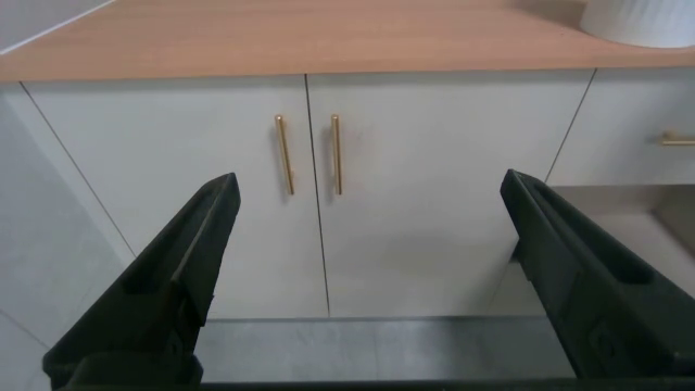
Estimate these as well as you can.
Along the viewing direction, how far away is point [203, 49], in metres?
0.399 metres
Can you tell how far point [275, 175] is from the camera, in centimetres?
50.1 centimetres
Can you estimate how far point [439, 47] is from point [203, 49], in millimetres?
269 millimetres
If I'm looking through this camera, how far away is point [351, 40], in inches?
16.6 inches
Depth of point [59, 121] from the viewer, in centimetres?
45.1 centimetres
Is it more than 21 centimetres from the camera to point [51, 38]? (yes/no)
Yes
